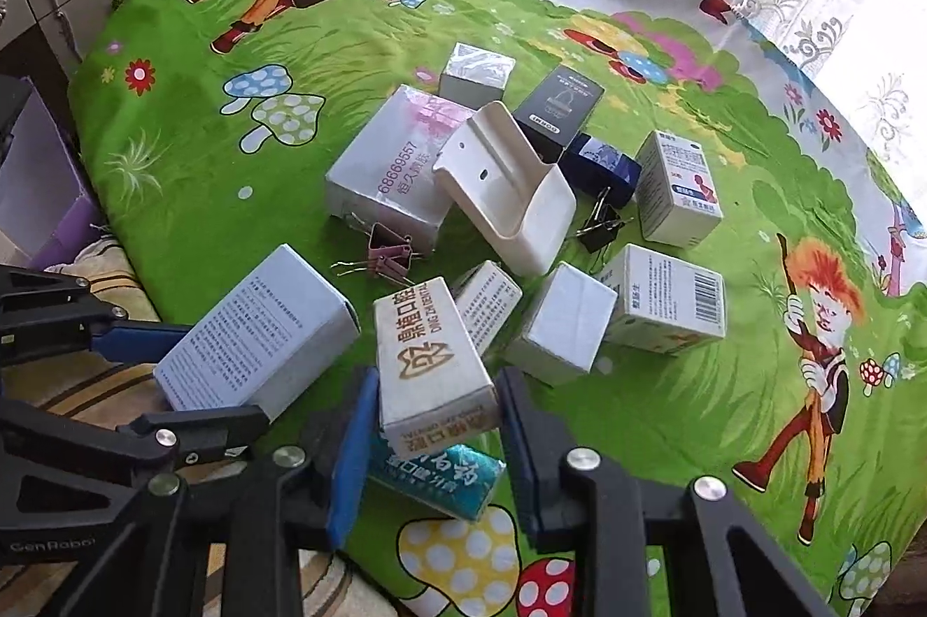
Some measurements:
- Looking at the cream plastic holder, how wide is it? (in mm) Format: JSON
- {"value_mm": 84}
